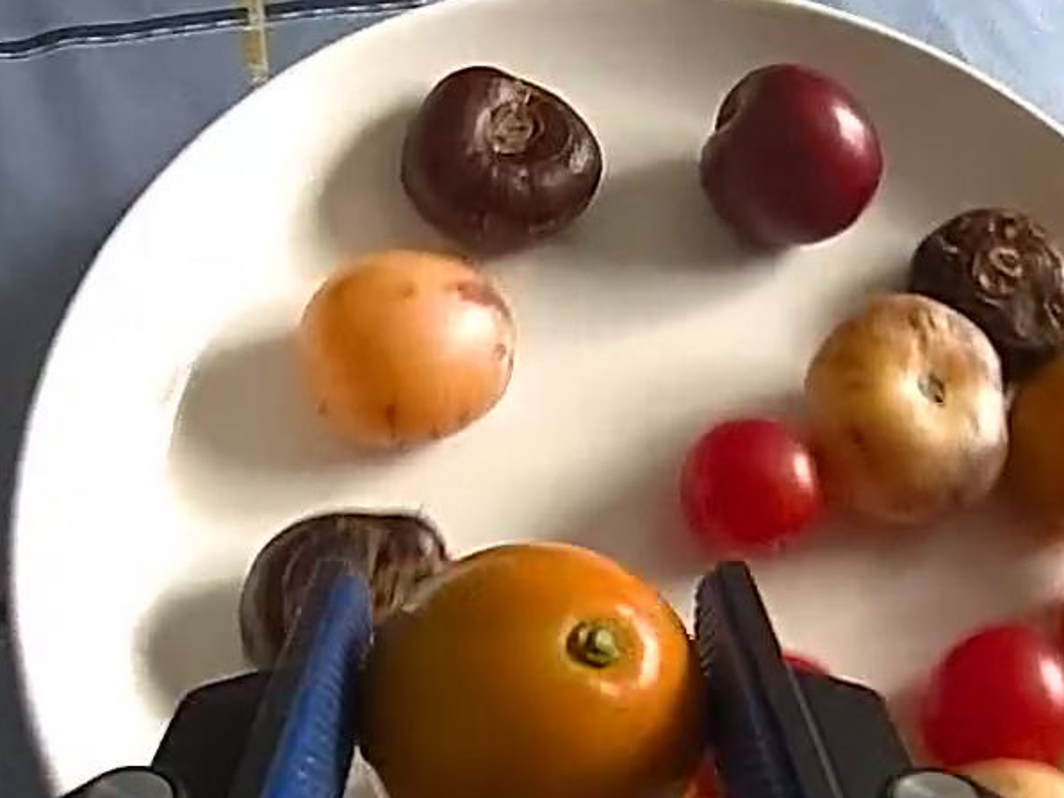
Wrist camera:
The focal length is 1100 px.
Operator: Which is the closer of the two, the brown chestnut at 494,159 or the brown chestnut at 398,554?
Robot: brown chestnut at 398,554
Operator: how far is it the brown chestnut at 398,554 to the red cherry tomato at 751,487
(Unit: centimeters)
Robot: 6.4
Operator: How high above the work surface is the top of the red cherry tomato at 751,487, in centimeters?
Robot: 3.2
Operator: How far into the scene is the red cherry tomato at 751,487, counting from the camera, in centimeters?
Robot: 19.3
